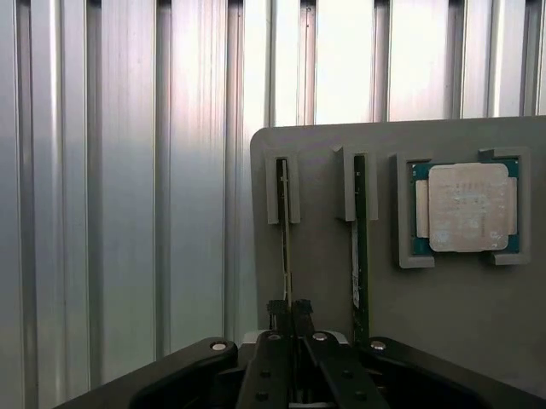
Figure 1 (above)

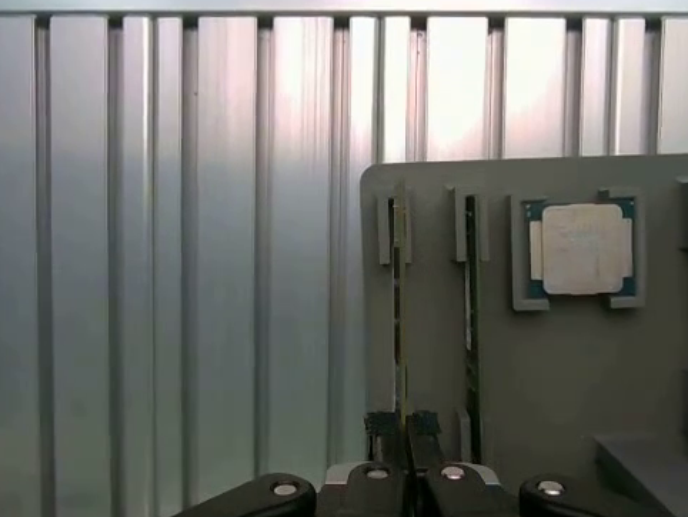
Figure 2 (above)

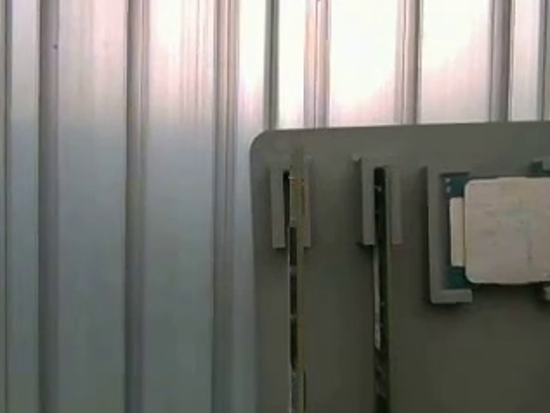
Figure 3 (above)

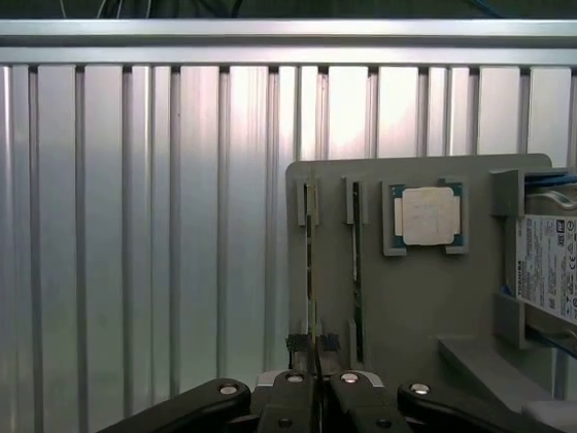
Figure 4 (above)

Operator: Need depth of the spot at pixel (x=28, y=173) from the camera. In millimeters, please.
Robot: The range from the camera to the spot at pixel (x=28, y=173) is 337 millimetres.
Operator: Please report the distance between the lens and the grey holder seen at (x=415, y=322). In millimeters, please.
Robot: The distance from the camera to the grey holder seen at (x=415, y=322) is 316 millimetres.
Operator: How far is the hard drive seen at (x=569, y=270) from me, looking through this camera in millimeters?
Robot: The distance between the lens and the hard drive seen at (x=569, y=270) is 231 millimetres.
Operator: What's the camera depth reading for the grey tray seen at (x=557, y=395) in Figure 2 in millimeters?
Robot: The z-distance from the camera to the grey tray seen at (x=557, y=395) in Figure 2 is 278 millimetres.
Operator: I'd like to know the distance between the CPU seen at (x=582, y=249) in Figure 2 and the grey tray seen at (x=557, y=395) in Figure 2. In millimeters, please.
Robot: The distance from the CPU seen at (x=582, y=249) in Figure 2 to the grey tray seen at (x=557, y=395) in Figure 2 is 76 millimetres.
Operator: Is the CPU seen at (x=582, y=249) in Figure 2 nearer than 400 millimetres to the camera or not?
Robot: yes
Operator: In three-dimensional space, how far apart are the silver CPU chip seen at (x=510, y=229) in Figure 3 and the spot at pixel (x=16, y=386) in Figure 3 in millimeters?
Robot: Between the silver CPU chip seen at (x=510, y=229) in Figure 3 and the spot at pixel (x=16, y=386) in Figure 3, the distance is 226 millimetres.
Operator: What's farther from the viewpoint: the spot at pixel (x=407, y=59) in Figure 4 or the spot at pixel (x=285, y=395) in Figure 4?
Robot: Between the spot at pixel (x=407, y=59) in Figure 4 and the spot at pixel (x=285, y=395) in Figure 4, the one lying at greater depth is the spot at pixel (x=407, y=59) in Figure 4.
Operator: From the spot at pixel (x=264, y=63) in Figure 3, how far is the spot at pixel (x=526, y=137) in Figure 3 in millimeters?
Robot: A string stretched from the spot at pixel (x=264, y=63) in Figure 3 to the spot at pixel (x=526, y=137) in Figure 3 would measure 116 millimetres.
